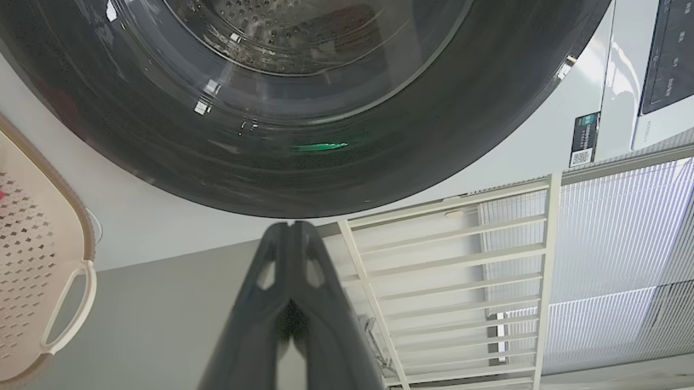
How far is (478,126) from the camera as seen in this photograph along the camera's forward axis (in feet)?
1.326

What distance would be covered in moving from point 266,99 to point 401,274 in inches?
72.91

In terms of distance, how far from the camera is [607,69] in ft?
1.416

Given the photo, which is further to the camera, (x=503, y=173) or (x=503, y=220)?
(x=503, y=220)

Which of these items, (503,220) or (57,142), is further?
(503,220)

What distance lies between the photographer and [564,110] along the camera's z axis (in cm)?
45.9

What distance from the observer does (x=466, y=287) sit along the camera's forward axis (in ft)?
7.216

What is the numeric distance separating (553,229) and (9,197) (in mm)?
1893

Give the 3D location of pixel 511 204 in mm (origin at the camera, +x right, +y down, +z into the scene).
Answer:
(703, 46, 1892)

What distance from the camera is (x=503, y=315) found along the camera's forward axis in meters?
2.423

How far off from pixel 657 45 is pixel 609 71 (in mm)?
45

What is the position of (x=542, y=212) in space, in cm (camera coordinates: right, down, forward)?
(83.2, 7.8, 188.9)

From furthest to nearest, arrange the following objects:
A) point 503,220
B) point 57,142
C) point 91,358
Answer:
point 503,220
point 91,358
point 57,142

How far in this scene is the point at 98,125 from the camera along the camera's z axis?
0.372 m

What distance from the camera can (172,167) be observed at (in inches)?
16.26

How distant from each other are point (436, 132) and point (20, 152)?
448mm

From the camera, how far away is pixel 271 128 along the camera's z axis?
16.58 inches

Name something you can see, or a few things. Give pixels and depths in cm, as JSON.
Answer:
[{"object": "door", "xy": [26, 39], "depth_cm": 31.7}, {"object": "basket", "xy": [34, 252], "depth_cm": 47.3}, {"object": "cream railing", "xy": [452, 286], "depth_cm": 222.1}]
